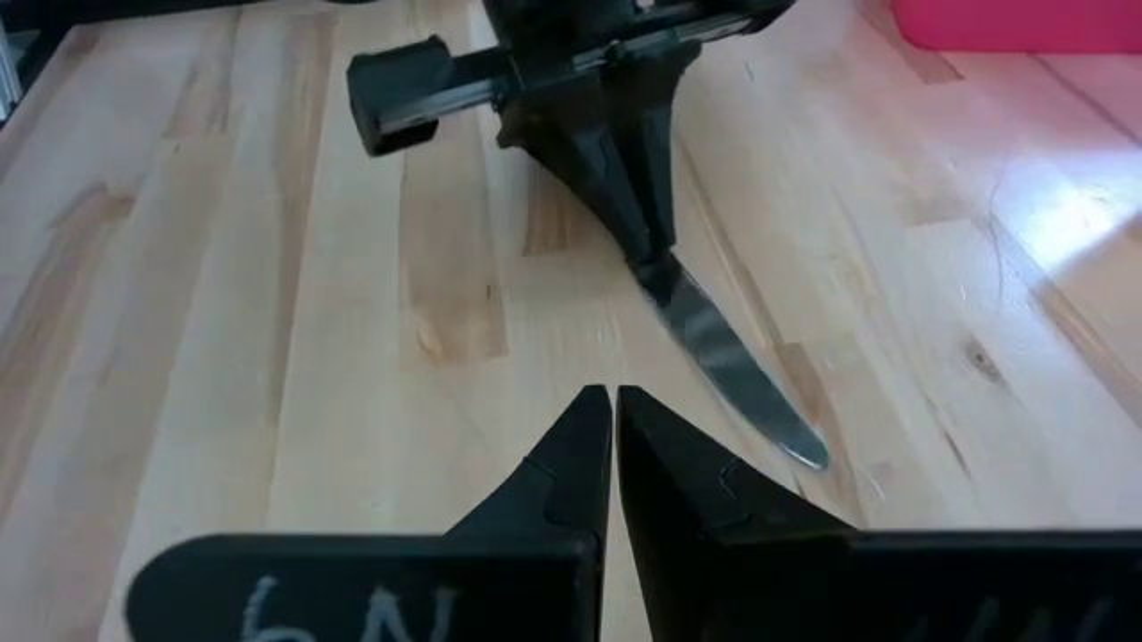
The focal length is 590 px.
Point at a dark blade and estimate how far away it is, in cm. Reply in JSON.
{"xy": [703, 332], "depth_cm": 22.6}
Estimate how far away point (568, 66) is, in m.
0.219
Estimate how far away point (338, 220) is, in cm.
27.4
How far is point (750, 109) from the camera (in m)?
0.307
